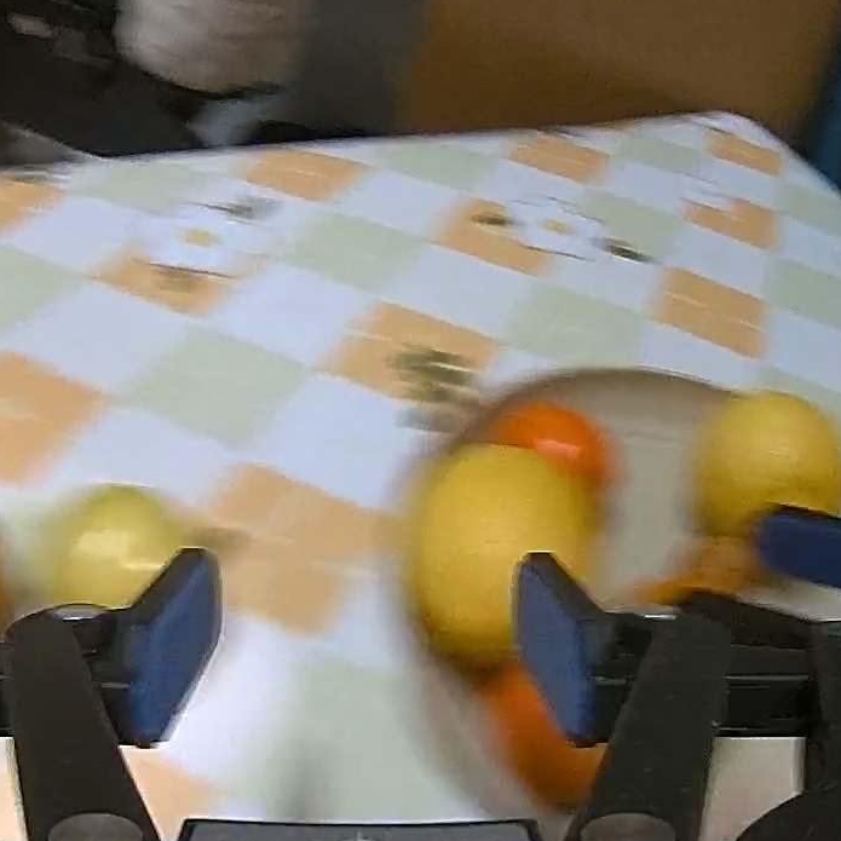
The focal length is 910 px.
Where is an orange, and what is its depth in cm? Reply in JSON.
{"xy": [574, 432], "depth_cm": 28.6}
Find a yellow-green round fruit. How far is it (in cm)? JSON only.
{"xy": [493, 508], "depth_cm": 23.6}
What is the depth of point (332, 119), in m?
1.187
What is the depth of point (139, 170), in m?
0.448
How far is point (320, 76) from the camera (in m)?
1.159
